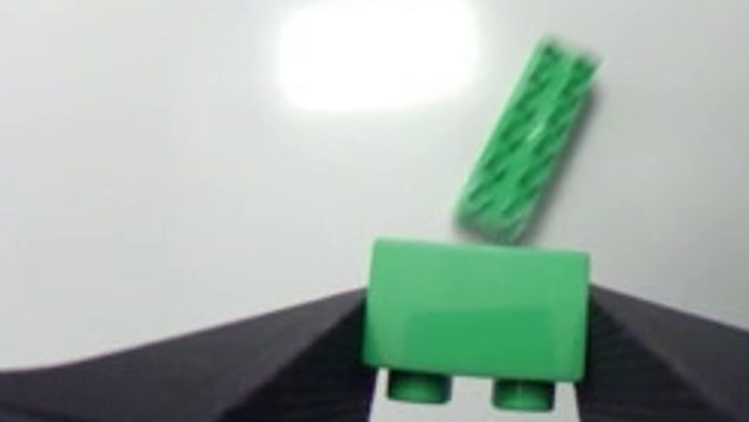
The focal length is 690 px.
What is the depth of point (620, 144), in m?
0.33
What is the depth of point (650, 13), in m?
0.36
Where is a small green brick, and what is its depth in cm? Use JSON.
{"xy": [477, 308], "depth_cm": 9.2}
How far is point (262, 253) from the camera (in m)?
0.30
